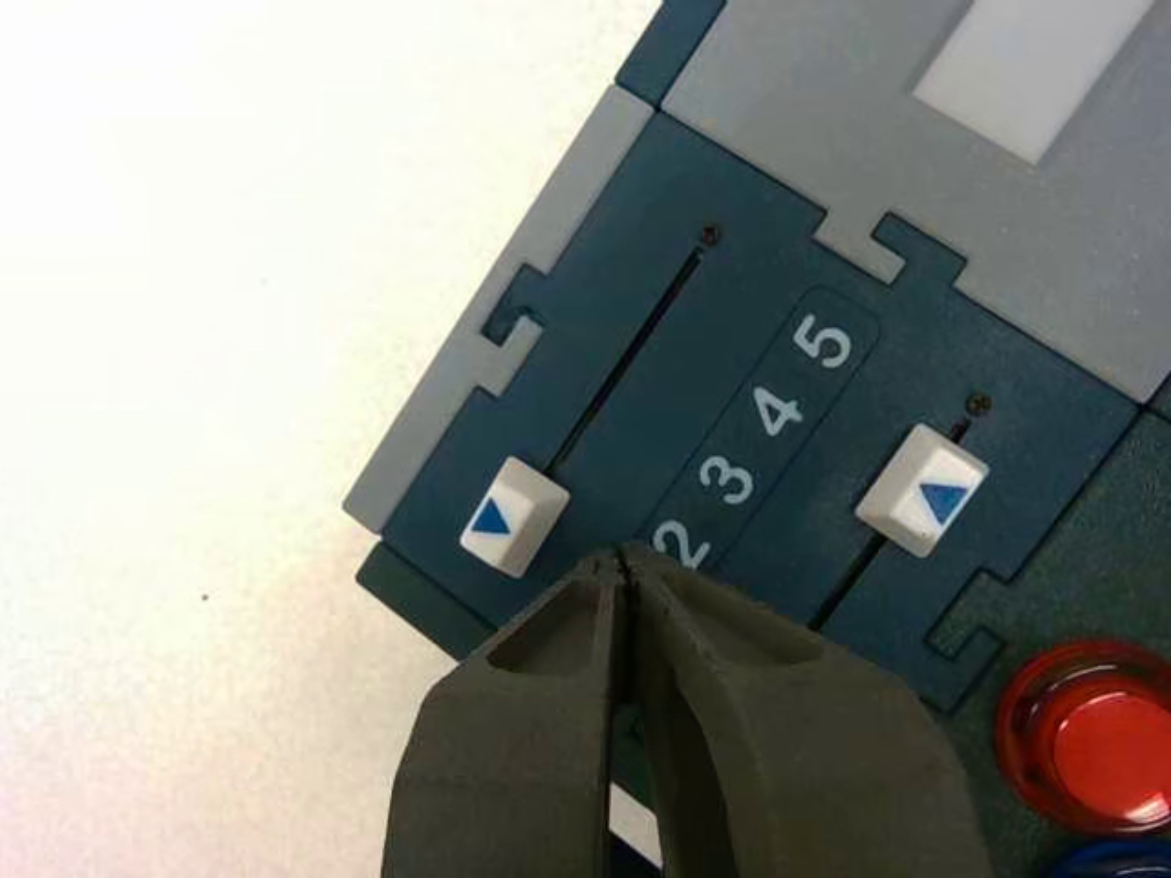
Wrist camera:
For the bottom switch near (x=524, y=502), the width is 14 mm.
